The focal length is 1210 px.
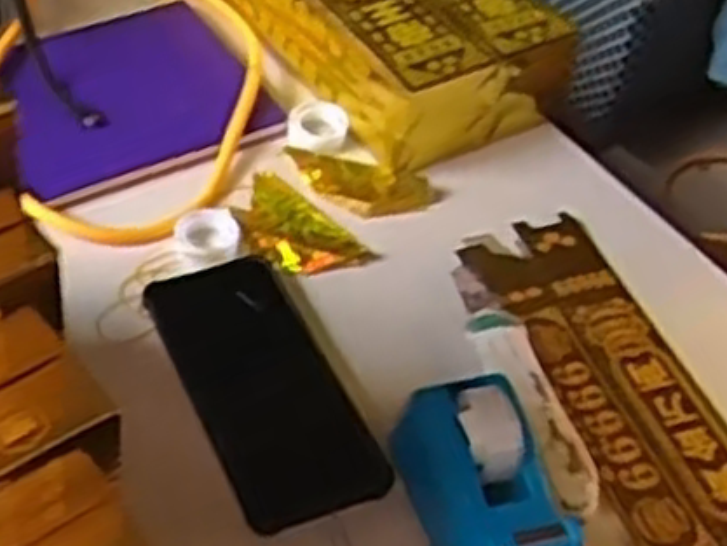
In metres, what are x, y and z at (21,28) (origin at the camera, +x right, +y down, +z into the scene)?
(-0.217, -0.155, 0.752)

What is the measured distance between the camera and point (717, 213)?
5.458ft

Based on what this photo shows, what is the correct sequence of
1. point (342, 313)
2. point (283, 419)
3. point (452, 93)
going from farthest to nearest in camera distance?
point (452, 93) → point (342, 313) → point (283, 419)

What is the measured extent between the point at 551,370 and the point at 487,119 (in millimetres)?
196

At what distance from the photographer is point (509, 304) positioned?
27.30 inches

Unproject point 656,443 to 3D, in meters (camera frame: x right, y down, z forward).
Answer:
(0.150, 0.088, 0.640)

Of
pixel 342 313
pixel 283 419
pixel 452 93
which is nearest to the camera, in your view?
pixel 283 419

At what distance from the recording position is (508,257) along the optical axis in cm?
72.9

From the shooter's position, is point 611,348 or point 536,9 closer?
point 611,348

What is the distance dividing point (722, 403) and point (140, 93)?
40.0 centimetres

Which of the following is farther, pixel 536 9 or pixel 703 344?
pixel 536 9

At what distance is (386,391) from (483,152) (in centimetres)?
22.5

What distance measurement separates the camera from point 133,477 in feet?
1.906

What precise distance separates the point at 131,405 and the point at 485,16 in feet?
1.125

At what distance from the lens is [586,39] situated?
4.890 ft

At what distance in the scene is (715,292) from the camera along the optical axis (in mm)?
721

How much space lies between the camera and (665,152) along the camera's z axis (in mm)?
1940

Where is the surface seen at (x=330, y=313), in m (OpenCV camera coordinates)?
(-0.019, 0.023, 0.680)

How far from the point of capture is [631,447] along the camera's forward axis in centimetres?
63.6

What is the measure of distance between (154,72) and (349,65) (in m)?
0.136

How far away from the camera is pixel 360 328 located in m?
0.671

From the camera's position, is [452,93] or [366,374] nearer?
[366,374]

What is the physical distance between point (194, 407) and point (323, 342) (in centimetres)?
8.3
